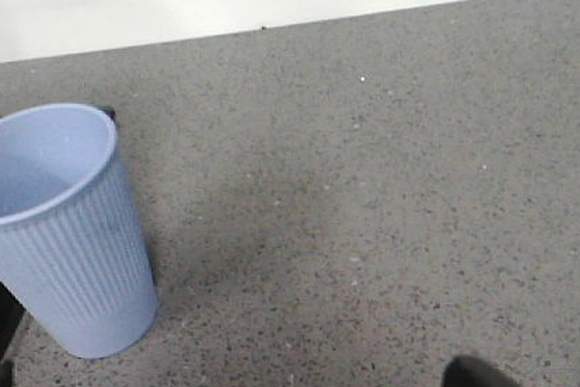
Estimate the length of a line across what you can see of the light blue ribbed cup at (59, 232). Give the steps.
Actual size ≈ 7.1 cm
Endpoints: (4, 283), (125, 172)
Apparent size = √((125 − 4)² + (283 − 172)²) = 164 px
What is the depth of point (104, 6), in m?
0.567
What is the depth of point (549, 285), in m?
0.318
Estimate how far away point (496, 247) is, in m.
0.341
